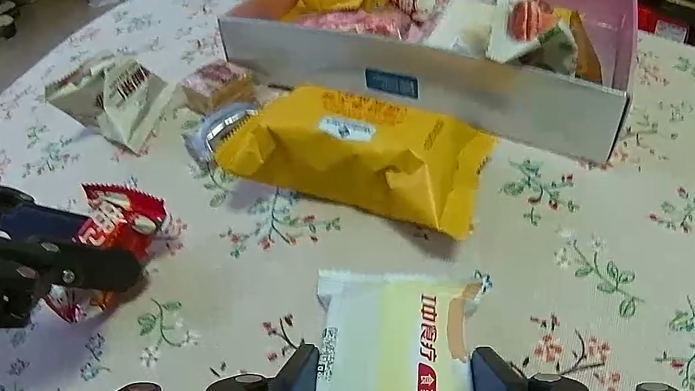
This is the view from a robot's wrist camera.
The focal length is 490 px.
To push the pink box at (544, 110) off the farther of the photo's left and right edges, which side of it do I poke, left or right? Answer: right
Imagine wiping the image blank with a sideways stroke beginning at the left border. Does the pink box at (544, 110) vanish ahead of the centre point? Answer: no
